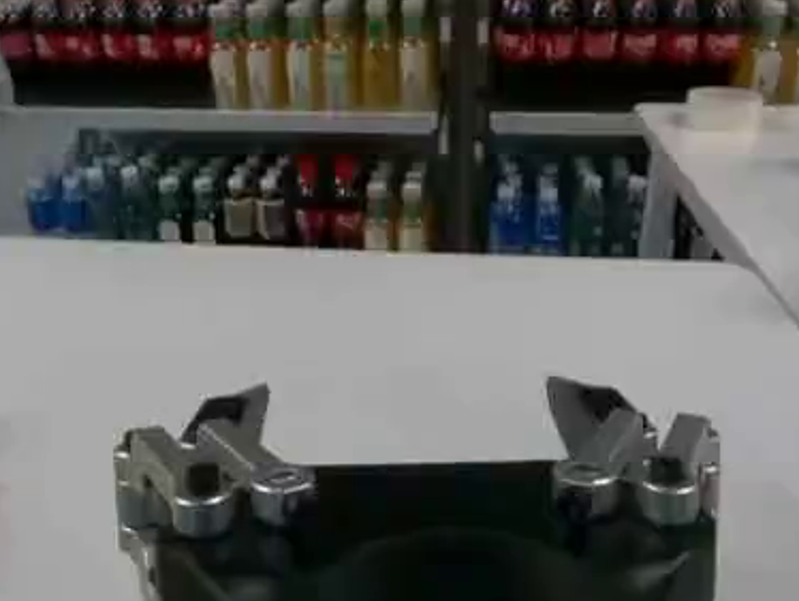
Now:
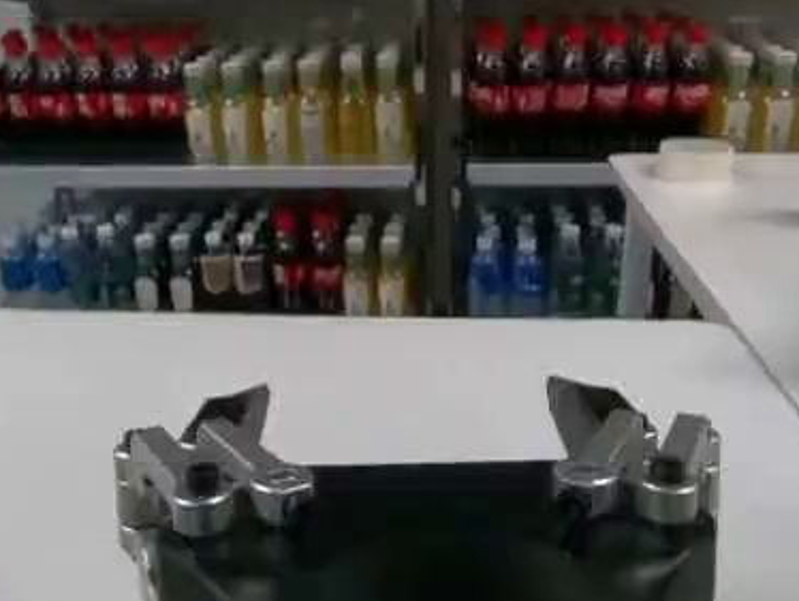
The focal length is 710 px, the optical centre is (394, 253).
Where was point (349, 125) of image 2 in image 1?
[373, 70]
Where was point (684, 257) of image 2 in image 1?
[710, 207]
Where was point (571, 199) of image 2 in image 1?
[595, 151]
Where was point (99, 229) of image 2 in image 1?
[123, 171]
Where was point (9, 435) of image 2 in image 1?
[52, 352]
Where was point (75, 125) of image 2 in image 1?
[101, 66]
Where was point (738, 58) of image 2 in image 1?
[771, 8]
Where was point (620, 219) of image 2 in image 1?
[644, 170]
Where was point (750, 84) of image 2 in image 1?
[783, 34]
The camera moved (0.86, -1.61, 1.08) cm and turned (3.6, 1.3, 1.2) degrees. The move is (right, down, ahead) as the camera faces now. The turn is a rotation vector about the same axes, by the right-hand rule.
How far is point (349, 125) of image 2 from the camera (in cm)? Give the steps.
In image 1: (373, 70)
Lens distortion: small
Corrected for the turn = (373, 70) rotated by (-3.6, -1.3, -1.2) degrees = (354, 117)
Shift in y = 117 - 125 = -8 px, too small to triangulate
Depth ≈ 132.7 cm
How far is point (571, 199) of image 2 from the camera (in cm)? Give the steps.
In image 1: (595, 151)
Lens distortion: small
Corrected for the turn = (595, 151) rotated by (-3.6, -1.3, -1.2) degrees = (575, 193)
Shift in y = 193 - 199 = -6 px, too small to triangulate
Depth ≈ 149.6 cm
